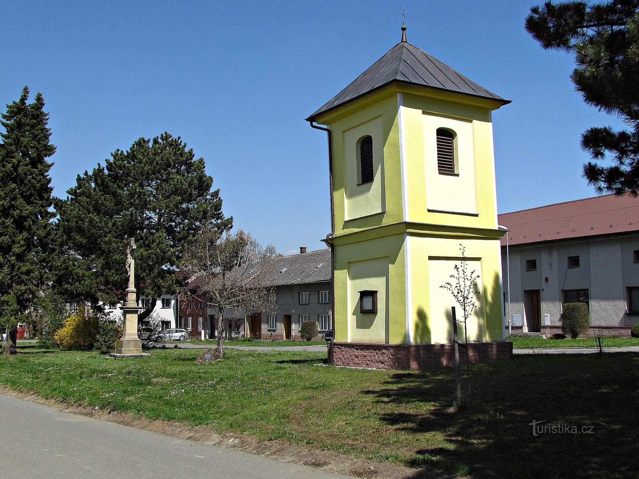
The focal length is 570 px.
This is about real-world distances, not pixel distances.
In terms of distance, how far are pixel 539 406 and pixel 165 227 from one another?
104ft

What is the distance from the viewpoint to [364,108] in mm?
16814

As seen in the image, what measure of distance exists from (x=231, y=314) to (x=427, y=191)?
132ft

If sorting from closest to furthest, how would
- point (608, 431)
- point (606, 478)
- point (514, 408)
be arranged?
1. point (606, 478)
2. point (608, 431)
3. point (514, 408)

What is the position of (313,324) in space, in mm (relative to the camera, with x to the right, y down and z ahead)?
(-482, 6892, 45923)

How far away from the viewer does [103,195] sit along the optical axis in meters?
35.2

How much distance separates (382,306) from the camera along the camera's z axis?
51.4 feet

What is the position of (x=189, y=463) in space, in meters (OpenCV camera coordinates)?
(-1.73, 2.97, 7.50)

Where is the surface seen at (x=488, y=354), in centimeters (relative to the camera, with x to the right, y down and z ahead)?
(470, 321, 1570)

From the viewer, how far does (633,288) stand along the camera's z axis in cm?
3207

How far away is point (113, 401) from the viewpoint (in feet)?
40.1

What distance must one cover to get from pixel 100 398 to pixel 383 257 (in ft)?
26.2

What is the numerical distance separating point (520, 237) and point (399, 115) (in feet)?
86.6

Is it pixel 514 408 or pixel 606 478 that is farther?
pixel 514 408

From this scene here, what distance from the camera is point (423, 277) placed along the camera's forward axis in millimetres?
15225

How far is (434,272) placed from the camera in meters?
15.5

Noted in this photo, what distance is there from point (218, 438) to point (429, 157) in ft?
32.9

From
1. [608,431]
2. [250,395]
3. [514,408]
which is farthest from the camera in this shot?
[250,395]

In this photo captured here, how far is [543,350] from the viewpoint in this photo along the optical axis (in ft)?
73.1

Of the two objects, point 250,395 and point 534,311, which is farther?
point 534,311

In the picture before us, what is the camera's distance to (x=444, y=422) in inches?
331

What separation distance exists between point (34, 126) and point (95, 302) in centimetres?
1112

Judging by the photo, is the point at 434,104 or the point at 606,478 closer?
the point at 606,478
